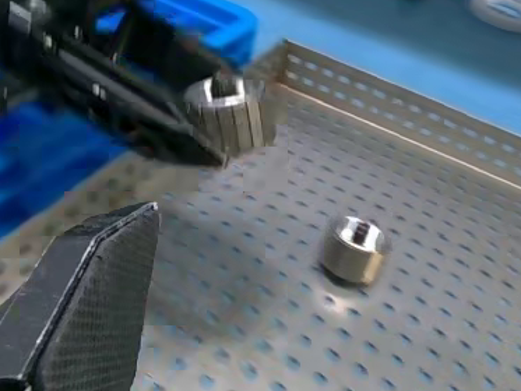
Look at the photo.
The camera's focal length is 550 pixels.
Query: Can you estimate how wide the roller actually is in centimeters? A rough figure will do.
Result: 4
